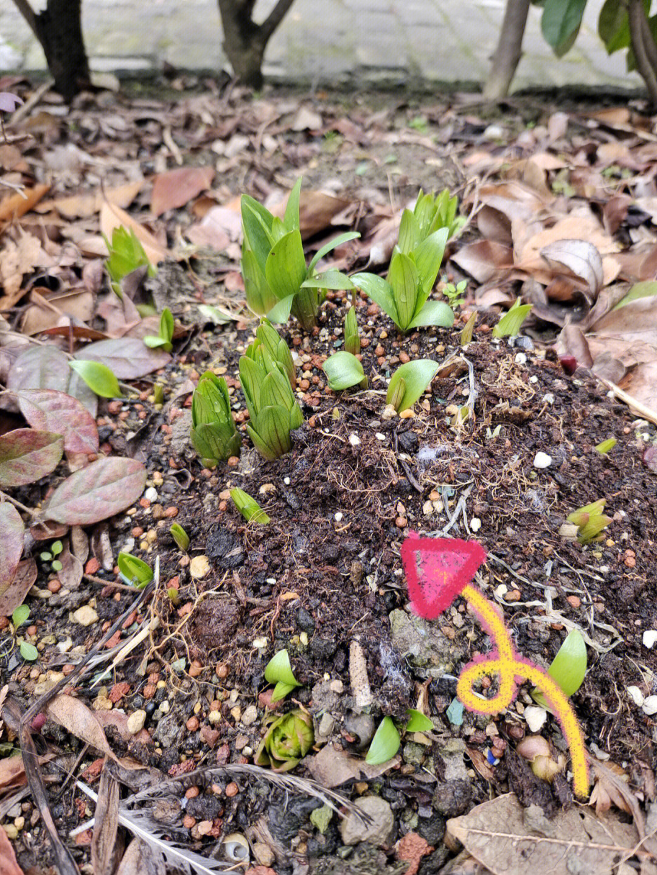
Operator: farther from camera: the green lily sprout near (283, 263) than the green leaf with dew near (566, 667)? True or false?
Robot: True
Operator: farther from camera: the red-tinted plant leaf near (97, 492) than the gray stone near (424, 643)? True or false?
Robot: True
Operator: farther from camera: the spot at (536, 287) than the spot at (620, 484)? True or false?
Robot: True
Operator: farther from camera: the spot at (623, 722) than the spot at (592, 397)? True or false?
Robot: False
